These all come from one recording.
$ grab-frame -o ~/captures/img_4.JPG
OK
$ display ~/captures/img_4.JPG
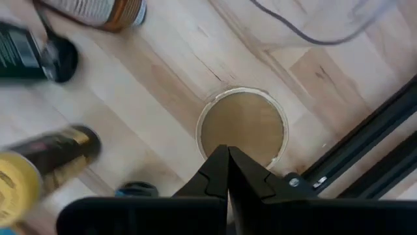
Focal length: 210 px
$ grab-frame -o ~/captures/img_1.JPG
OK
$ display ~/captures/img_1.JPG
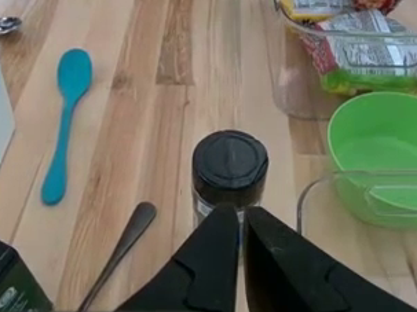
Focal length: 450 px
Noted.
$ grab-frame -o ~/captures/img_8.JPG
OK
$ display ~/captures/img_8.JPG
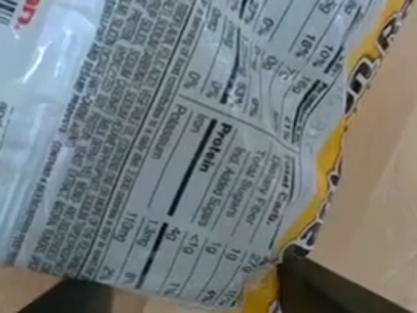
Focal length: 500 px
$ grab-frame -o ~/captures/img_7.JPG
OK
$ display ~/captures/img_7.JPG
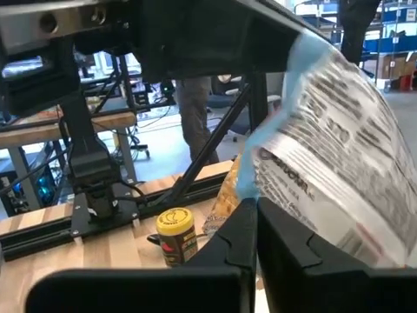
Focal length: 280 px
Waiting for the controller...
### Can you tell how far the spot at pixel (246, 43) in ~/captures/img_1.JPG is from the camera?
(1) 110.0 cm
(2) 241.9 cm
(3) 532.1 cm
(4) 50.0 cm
4

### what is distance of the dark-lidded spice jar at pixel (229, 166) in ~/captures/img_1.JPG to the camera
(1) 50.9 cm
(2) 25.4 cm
2

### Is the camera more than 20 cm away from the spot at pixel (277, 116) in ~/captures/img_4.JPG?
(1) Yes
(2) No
2

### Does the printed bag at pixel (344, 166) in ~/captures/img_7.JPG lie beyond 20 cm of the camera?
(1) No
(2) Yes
1

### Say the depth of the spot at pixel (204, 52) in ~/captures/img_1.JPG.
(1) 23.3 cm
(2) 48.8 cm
2

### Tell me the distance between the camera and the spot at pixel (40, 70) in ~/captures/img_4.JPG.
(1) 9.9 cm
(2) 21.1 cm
2

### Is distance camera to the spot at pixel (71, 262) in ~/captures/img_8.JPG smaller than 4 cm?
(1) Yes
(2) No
2

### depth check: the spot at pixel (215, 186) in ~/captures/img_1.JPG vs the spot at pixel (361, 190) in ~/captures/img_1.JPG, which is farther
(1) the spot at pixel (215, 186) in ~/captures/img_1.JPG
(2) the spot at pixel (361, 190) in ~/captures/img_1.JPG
2

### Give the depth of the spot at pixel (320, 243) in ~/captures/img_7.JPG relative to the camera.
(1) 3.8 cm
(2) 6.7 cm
2

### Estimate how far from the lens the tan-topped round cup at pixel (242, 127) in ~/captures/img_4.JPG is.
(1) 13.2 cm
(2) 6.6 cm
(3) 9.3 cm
1

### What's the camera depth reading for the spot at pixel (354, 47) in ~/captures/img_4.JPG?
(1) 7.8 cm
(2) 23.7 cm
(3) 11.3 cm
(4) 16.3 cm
2

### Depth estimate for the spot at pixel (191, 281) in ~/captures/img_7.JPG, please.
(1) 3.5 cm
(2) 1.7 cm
1

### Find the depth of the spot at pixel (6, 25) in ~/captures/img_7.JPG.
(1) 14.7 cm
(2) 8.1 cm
2

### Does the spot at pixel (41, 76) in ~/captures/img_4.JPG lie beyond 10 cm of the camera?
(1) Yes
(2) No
1

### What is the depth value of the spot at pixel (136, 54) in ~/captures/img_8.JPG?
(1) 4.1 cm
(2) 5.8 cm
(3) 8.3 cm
3

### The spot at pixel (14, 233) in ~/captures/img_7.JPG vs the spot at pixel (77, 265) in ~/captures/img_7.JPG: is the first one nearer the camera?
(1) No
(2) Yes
1

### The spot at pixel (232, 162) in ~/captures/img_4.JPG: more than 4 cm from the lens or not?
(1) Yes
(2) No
1

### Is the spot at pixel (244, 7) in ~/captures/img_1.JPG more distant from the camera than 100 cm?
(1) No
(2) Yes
1

